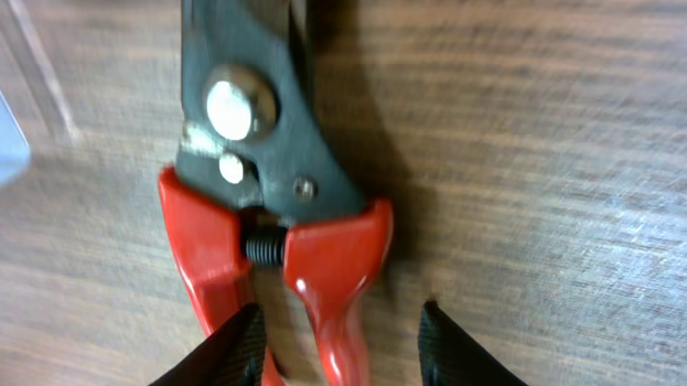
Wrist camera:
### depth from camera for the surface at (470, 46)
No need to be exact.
6 cm

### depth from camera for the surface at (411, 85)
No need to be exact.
7 cm

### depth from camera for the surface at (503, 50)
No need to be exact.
6 cm

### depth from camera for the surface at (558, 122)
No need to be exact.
6 cm

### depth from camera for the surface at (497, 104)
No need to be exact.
7 cm

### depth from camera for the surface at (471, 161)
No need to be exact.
7 cm

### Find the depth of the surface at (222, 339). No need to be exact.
7 cm

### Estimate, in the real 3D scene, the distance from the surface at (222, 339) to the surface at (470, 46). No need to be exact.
7 cm

